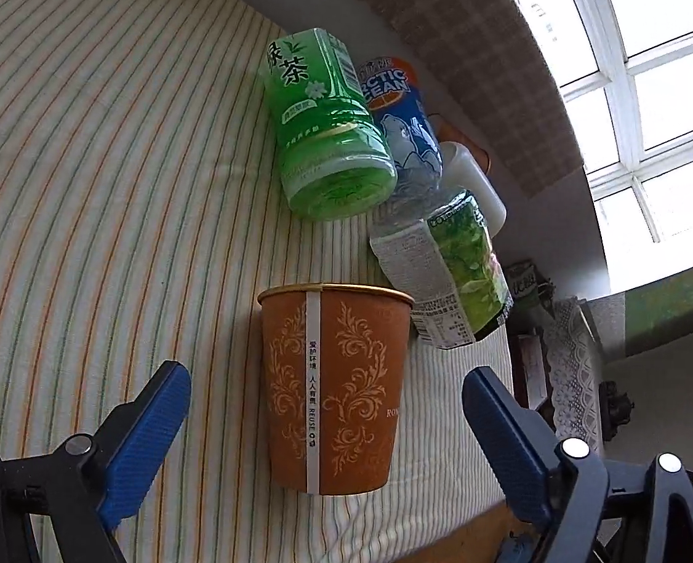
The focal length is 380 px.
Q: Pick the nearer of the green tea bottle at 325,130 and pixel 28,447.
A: pixel 28,447
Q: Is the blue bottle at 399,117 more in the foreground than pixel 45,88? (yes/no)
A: no
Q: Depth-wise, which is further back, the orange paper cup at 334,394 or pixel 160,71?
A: pixel 160,71
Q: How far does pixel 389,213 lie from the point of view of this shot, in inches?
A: 11.3 inches
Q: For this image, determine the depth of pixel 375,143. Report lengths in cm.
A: 19.1 centimetres
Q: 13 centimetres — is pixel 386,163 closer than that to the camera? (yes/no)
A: no
